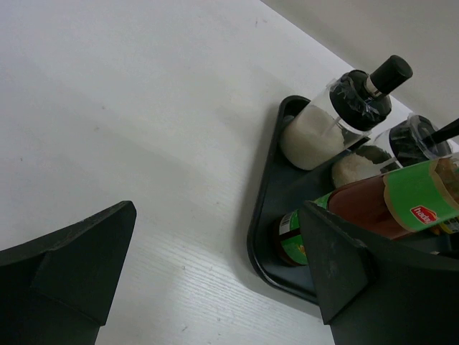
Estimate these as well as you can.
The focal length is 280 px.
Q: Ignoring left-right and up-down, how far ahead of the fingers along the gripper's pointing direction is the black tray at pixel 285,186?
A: That'd be 11.0 cm.
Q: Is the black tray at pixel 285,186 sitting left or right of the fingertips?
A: The black tray at pixel 285,186? right.
